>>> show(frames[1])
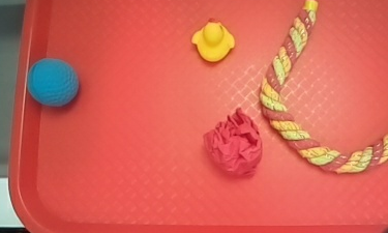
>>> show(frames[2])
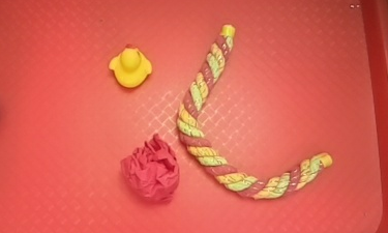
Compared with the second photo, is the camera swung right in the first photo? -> No.
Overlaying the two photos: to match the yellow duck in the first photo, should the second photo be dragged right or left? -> Right.
